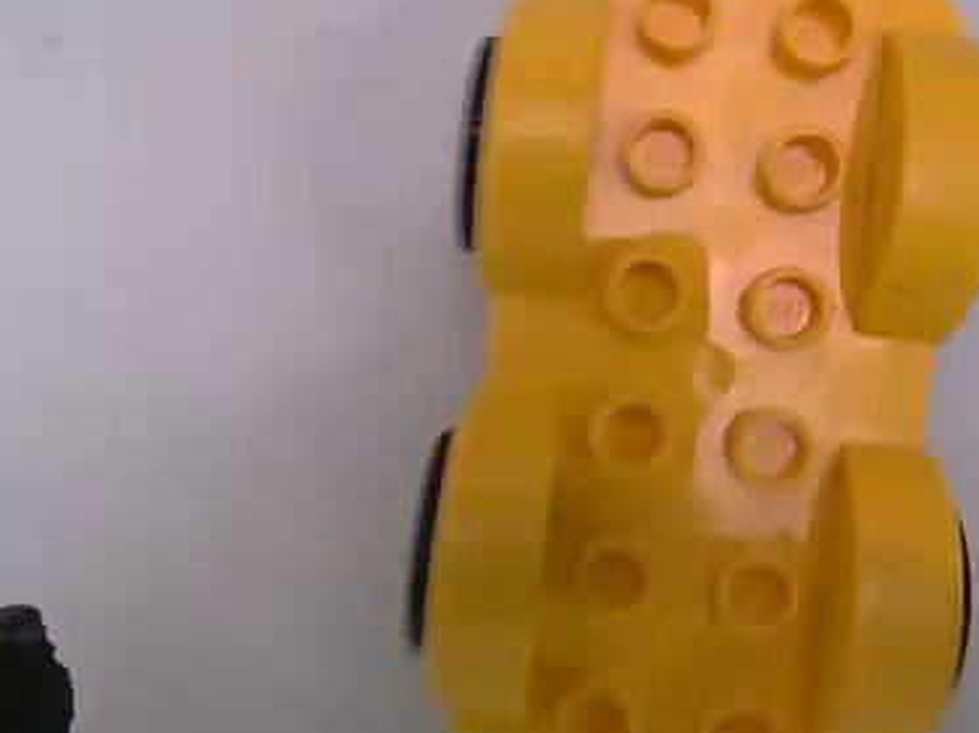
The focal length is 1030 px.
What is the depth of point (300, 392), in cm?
13.7
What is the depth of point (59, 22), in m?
0.139
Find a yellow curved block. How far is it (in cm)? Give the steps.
Position in the image: (744, 164)
Edges: (488, 347), (924, 397)
Span in pixels = √((924 - 488)² + (397 - 347)²) = 439 px
Actual span ≈ 5.0 cm
Depth = focal length × actual span / span in pixels = 1030 × 5.0 / 439 = 11.7 cm
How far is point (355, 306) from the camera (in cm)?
13.8
